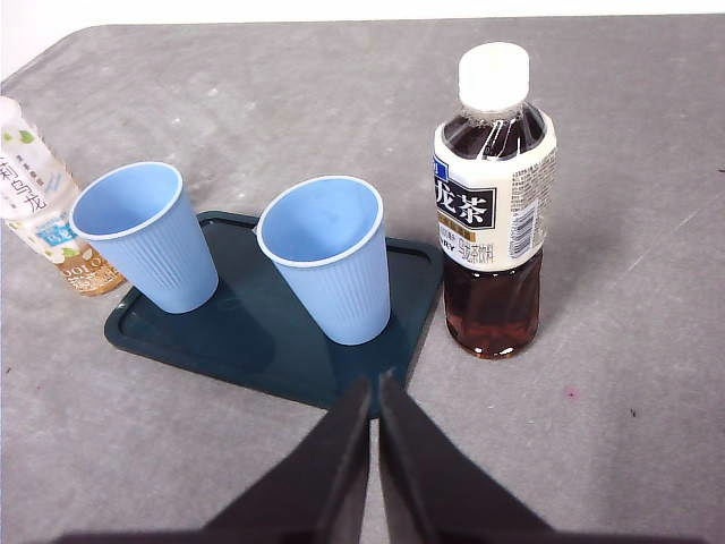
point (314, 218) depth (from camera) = 36.8cm.
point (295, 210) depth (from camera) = 35.8cm.
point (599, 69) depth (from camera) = 56.1cm.
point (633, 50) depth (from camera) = 57.2cm.
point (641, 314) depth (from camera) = 36.3cm.
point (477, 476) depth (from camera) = 7.8cm.
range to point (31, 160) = 37.7cm.
